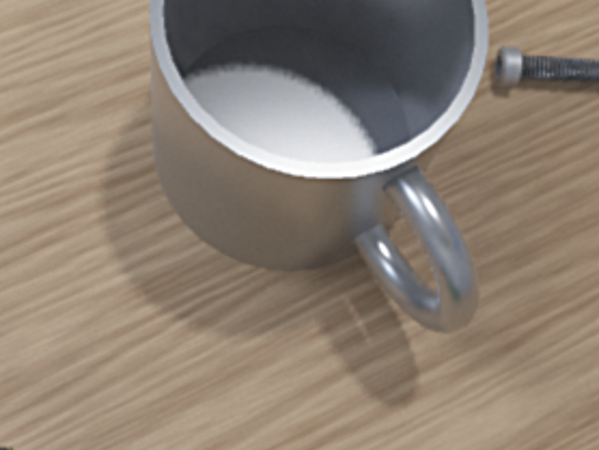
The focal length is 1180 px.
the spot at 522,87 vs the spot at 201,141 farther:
The spot at 522,87
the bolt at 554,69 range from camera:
35.6 cm
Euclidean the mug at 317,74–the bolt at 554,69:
7.2 cm
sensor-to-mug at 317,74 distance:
35.2 cm
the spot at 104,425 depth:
31.9 cm
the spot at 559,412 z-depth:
33.4 cm
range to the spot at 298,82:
35.1 cm
